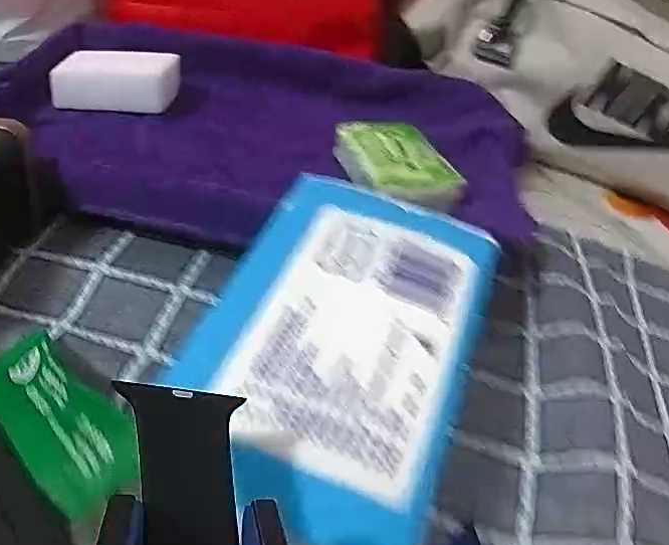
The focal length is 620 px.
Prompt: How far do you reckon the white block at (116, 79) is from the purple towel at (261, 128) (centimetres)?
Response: Roughly 10.2 cm

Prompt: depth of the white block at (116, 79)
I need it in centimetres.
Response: Roughly 38.0 cm

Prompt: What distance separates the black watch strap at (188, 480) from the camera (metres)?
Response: Roughly 0.127 m

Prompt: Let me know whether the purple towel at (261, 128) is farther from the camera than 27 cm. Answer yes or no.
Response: Yes

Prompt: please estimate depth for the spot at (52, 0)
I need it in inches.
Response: Roughly 17.6 in

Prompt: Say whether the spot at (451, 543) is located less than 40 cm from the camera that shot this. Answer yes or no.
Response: Yes

